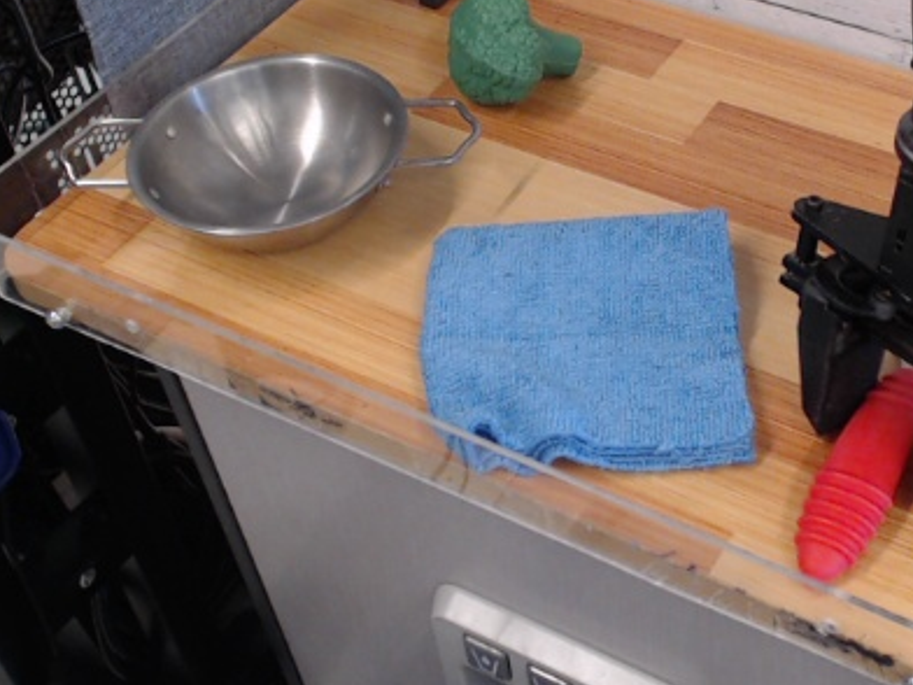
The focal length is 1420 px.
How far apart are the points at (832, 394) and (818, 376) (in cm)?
0.8
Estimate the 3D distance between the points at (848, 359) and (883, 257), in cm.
4.5
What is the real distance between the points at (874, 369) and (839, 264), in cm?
4.2
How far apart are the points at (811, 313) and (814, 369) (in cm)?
1.9
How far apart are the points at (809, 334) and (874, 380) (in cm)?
3.6
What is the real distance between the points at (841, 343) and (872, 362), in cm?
2.4
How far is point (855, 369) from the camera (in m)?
0.430
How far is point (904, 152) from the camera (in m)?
0.362
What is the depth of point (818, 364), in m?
0.421
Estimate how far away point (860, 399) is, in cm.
44.2
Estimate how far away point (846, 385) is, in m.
0.431
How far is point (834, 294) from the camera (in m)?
0.409
